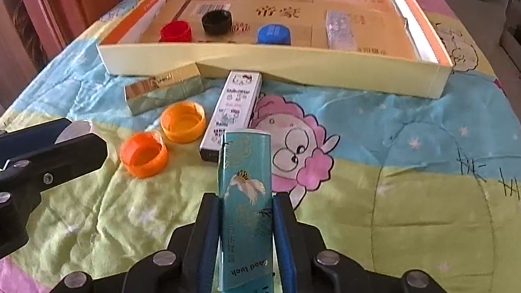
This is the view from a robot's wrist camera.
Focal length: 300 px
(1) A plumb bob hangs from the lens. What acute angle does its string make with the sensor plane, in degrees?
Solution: 51 deg
